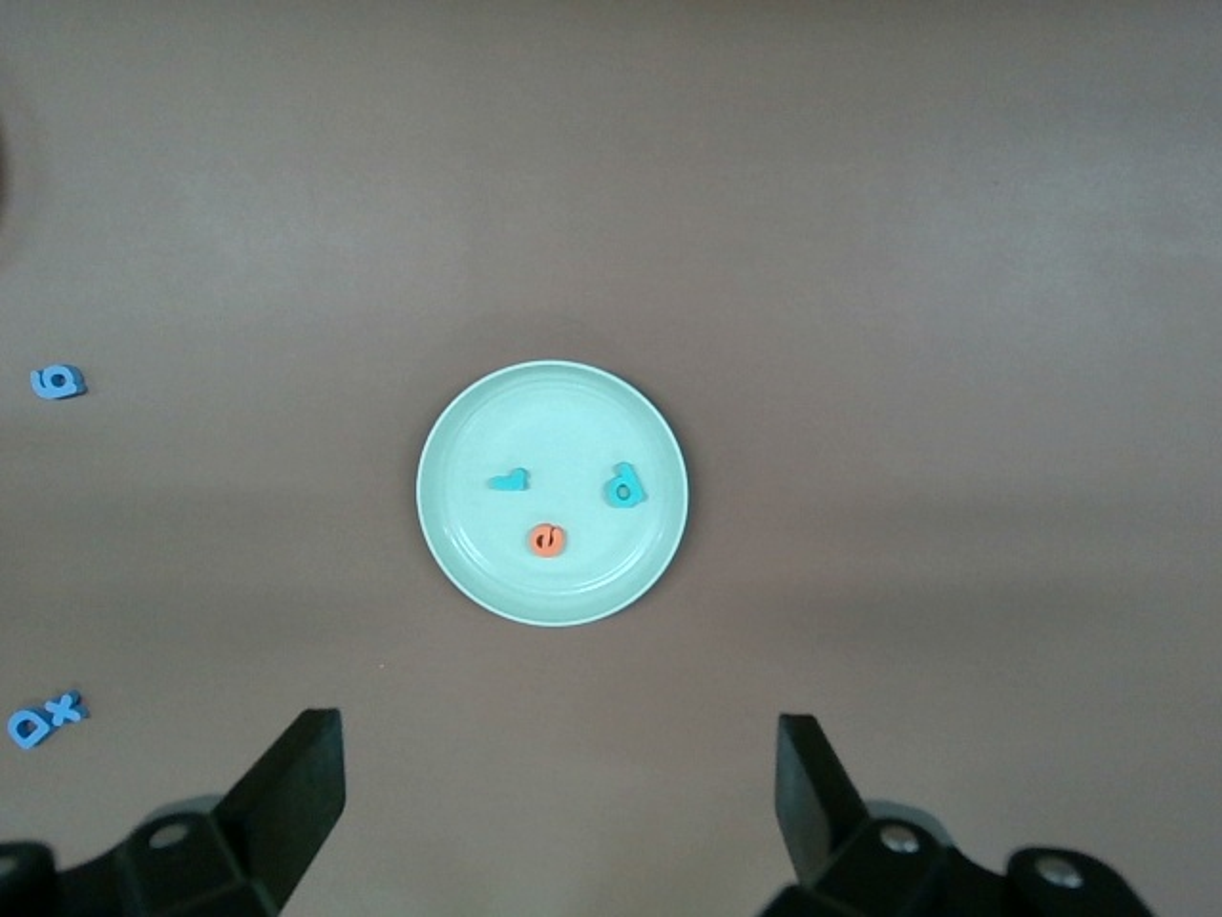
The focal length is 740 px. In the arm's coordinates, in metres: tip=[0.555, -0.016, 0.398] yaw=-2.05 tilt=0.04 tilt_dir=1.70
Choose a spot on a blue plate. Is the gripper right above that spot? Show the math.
Blue plate: pixel (554, 476)
Spot straight below the gripper: (613, 468)
Error right in the image ≈ -0.044 m
Error up in the image ≈ -0.006 m
Image right, in the arm's axes = (cos(yaw), sin(yaw)) = (cos(-2.05), sin(-2.05)) = (-0.461, -0.887)
Image up, in the arm's axes = (-sin(yaw), cos(yaw)) = (0.887, -0.461)
Move = error right * image right + error up * image up = -0.044 * (-0.461, -0.887) + (-0.006) * (0.887, -0.461) = (0.015, 0.042) m
Goal = tip + move = (0.555, -0.016) + (0.015, 0.042) = (0.570, 0.026) m
Length of the move = sqrt(0.015^2 + 0.042^2) = 0.045 m
Lined up (within 0.02 m)? 0.045 >= 0.02, so no
